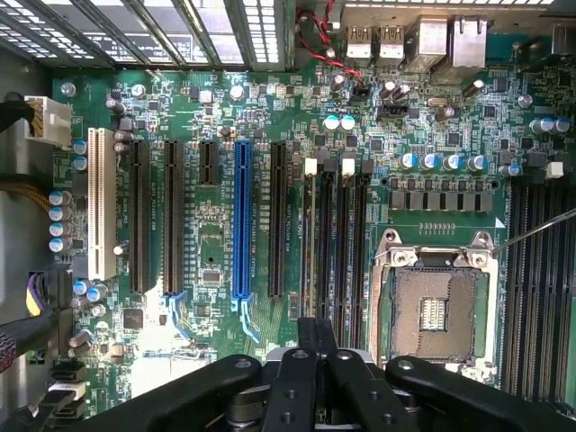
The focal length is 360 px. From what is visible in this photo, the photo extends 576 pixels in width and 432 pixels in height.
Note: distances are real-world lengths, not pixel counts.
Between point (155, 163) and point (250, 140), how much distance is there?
5.9 centimetres

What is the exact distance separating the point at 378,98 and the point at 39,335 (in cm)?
21.3

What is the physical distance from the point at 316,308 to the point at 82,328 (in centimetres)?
14.4

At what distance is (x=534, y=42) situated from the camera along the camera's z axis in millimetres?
198

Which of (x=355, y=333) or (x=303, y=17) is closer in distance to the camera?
(x=303, y=17)

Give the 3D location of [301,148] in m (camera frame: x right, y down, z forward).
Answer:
(0.009, -0.043, 0.211)

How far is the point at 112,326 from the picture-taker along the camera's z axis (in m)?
0.22

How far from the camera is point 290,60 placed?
0.647 ft

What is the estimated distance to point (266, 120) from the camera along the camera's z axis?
21.0 cm

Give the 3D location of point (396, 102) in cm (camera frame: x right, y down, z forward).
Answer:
(6.4, -6.9, 20.7)

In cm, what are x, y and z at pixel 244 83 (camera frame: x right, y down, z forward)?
(-2.6, -8.1, 21.0)

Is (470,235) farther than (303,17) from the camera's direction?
Yes

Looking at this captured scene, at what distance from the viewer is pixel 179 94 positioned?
21.0cm

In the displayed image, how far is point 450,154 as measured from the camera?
0.690 ft

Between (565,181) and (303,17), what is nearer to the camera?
(303,17)

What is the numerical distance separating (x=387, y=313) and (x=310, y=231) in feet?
0.23

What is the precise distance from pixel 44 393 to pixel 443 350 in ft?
0.80

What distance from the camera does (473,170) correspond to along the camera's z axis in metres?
0.21

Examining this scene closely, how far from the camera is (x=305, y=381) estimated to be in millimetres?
90

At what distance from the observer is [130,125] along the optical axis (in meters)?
0.21

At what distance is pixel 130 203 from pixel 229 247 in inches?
2.52
